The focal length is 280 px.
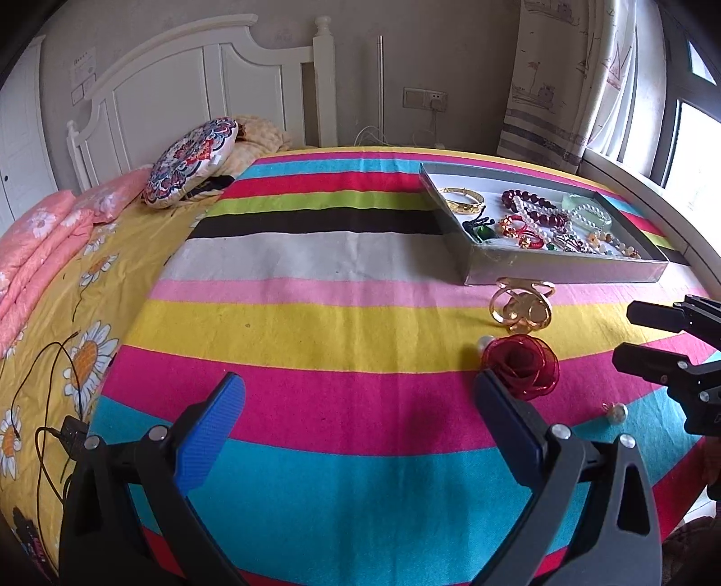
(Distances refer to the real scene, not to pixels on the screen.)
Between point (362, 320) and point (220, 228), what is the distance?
0.186 m

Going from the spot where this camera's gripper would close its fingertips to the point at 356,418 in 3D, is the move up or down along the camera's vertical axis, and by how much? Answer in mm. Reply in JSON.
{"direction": "down", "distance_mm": 22}

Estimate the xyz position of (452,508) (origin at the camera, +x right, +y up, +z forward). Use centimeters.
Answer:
(3.9, -9.0, 8.8)

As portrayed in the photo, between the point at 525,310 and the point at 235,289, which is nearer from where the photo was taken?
the point at 525,310

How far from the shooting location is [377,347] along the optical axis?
150 millimetres

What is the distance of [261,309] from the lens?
0.172m

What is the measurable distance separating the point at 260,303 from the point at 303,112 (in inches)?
39.83

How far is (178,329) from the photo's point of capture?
159 mm

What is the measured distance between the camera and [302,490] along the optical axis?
96 mm

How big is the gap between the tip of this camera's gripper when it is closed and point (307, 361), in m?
0.031

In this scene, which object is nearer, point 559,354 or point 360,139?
point 559,354

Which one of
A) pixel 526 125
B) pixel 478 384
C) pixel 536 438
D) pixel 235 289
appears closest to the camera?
pixel 536 438

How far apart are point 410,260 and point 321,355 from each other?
0.328 ft

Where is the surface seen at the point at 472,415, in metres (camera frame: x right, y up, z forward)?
(0.055, -0.058, 0.119)

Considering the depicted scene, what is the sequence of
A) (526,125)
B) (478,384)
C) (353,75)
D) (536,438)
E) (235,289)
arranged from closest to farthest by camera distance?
(536,438) → (478,384) → (235,289) → (526,125) → (353,75)

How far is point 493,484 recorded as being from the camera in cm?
9.3

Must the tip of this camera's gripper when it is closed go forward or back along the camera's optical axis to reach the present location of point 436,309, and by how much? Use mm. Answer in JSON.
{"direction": "forward", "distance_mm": 38}

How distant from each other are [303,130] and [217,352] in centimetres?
105.1

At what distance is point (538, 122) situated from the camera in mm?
614

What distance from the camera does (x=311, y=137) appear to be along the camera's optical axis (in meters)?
0.960

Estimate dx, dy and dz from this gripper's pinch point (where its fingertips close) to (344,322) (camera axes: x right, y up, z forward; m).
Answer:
(-0.009, 0.020, 0.033)

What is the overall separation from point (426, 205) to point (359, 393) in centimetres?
20.9

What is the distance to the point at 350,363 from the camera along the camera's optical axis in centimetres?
14.3

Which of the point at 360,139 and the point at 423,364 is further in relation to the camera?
the point at 360,139

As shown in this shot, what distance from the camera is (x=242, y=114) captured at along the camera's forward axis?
2.815 feet

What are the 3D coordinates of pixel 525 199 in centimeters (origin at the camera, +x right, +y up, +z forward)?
(20.7, 12.1, 28.7)

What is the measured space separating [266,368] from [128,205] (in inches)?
46.12
